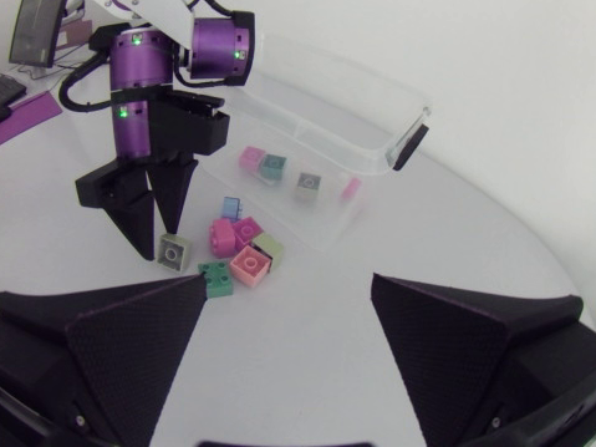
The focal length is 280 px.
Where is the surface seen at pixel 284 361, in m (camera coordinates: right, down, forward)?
(-0.012, 0.131, 0.245)

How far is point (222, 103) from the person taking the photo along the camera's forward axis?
19.5 centimetres

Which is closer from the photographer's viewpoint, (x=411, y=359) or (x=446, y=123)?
(x=411, y=359)

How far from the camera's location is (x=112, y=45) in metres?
0.154

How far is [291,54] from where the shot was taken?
0.415 meters

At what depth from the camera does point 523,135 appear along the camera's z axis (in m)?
0.456

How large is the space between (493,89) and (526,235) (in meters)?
0.340

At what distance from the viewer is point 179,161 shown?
0.261m

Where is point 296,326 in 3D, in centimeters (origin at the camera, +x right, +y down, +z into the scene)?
(-0.1, 10.5, 27.4)

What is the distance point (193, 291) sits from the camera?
90mm

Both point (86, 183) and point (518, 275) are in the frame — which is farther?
point (518, 275)

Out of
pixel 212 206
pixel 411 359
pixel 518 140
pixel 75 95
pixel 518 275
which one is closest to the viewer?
pixel 411 359

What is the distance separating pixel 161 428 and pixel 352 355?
0.196 metres

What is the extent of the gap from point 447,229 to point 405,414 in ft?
1.041

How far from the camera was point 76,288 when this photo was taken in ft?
0.761

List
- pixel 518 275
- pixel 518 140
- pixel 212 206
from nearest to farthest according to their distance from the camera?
pixel 212 206
pixel 518 275
pixel 518 140

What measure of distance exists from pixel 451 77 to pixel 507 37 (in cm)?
17.3

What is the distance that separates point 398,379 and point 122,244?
34.1 centimetres

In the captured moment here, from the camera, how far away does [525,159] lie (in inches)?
18.77

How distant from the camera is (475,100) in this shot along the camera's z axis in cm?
48.9

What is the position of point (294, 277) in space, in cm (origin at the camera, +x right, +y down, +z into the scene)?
(-0.4, 6.0, 31.6)

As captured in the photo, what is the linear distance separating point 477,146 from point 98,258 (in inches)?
28.72

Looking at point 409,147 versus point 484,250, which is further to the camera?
point 484,250
